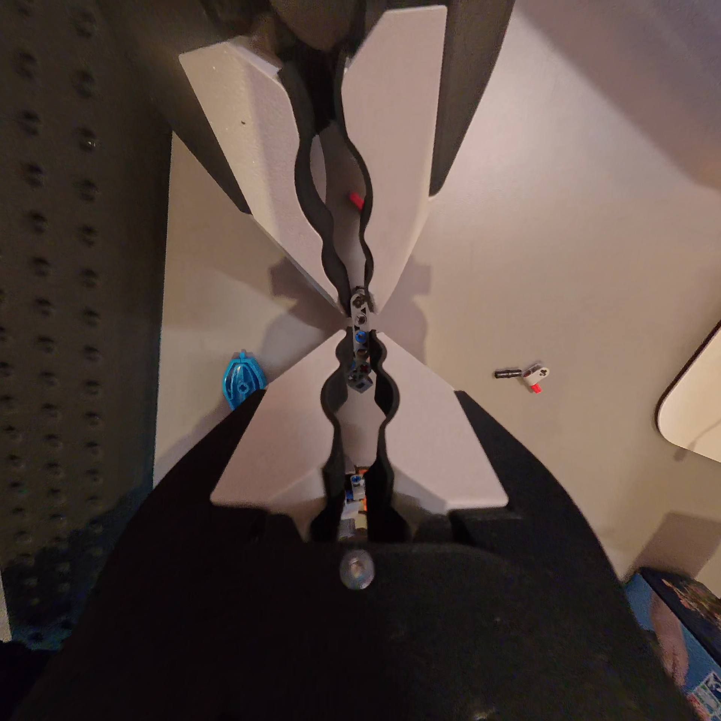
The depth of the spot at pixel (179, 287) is 0.182 meters.
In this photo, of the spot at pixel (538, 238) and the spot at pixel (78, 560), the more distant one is the spot at pixel (78, 560).
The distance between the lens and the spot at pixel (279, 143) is 0.088 meters.
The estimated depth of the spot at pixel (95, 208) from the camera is 0.151 meters.
